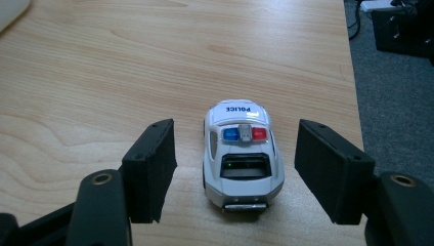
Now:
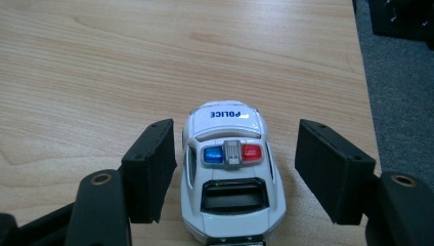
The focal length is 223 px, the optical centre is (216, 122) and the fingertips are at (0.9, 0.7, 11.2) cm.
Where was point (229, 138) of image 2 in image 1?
[242, 124]
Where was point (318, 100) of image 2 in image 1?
[314, 103]
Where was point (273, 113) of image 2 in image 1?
[276, 111]
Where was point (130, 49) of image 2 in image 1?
[158, 57]
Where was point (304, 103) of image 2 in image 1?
[302, 104]
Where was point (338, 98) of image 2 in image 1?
[331, 101]
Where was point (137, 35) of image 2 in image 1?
[164, 46]
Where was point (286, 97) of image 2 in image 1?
[287, 99]
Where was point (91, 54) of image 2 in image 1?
[126, 61]
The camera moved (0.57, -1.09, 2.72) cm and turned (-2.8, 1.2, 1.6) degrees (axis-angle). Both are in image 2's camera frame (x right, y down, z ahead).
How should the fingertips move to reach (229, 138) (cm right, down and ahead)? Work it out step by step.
Same point in image 1: (242, 124)
Lens distortion: small
Corrected for the turn = (242, 124) rotated by (2.8, -1.2, -1.6) degrees = (237, 112)
Parallax in y = 112 − 138 = -26 px
Pixels from centre = 112 − 122 = -10 px
Depth = (focal length × move down − pixels from centre × move ahead) / parallax = (223 × (-1.09) − (-10) × 2.72) / (-26) = (-243.07 − (-27.2)) / (-26) = -215.87 / (-26) = 8.3 cm
Right of the camera = (x − centre x) × depth / focal length = (229 − 216) × 8.3 / 223 = 0.5 cm
Down from the camera = (y − centre y) × depth / focal length = (138 − 122) × 8.3 / 223 = 0.6 cm
Offset = (right, down, depth) − fingertips = (0.5, 0.6, 8.3) − (0.9, 0.7, 11.2) = (-0.4, -0.1, -2.9) cm
Is that point where the fingertips would close? maybe
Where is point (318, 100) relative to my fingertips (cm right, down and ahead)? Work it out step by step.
Same point in image 1: (314, 103)
Lens distortion: small
Corrected for the turn = (314, 103) rotated by (2.8, -1.2, -1.6) degrees = (308, 90)
Parallax in x = 308 − 318 = -10 px
Pixels from centre = 308 − 216 = 92 px
Depth = (focal length × move right − pixels from centre × move ahead) / parallax = (223 × 0.57 − 92 × 2.72) / (-10) = (127.11 − 250.24) / (-10) = -123.13 / (-10) = 12.3 cm
Right of the camera = (x − centre x) × depth / focal length = (318 − 216) × 12.3 / 223 = 5.6 cm
Down from the camera = (y − centre y) × depth / focal length = (100 − 122) × 12.3 / 223 = -1.2 cm
Offset = (right, down, depth) − fingertips = (5.6, -1.2, 12.3) − (0.9, 0.7, 11.2) = (4.7, -1.9, 1.1) cm
Is that point where the fingertips would close? no
